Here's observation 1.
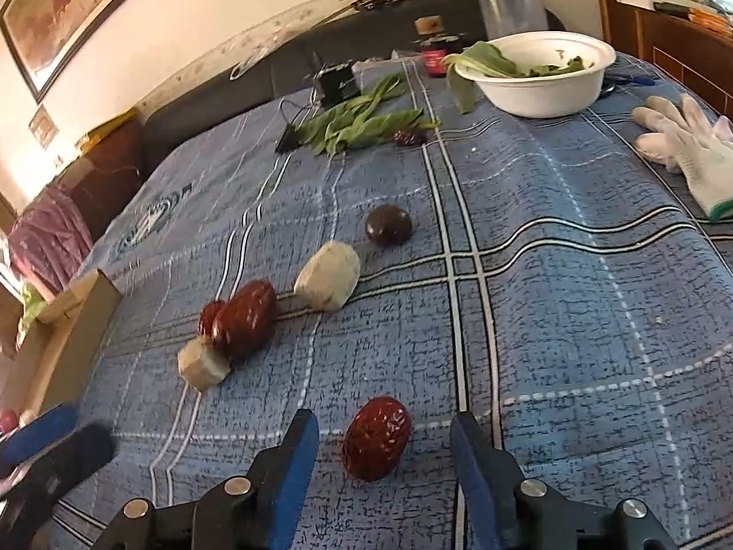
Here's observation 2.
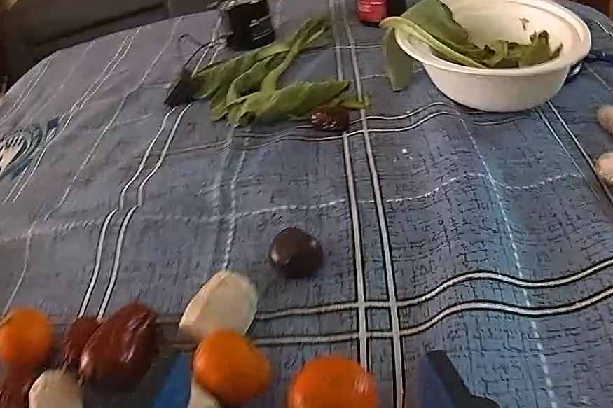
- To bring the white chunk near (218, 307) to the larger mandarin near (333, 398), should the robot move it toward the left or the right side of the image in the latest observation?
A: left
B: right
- B: right
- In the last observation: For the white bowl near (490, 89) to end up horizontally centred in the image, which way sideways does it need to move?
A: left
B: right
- A: left
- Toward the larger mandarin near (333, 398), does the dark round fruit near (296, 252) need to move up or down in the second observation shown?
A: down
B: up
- A: down
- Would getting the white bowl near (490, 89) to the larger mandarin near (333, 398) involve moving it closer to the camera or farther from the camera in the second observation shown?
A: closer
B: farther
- A: closer
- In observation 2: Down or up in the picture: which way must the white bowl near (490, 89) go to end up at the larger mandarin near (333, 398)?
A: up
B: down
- B: down
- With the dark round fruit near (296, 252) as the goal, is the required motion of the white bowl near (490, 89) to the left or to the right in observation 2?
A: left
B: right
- A: left
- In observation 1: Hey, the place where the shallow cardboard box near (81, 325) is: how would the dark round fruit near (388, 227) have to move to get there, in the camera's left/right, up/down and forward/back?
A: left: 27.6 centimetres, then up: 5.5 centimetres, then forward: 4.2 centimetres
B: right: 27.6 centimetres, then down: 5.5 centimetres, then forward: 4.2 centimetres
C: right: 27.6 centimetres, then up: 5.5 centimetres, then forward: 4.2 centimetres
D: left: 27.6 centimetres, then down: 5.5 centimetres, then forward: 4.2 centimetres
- D: left: 27.6 centimetres, then down: 5.5 centimetres, then forward: 4.2 centimetres
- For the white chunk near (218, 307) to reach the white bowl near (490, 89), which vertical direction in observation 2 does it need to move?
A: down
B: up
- B: up
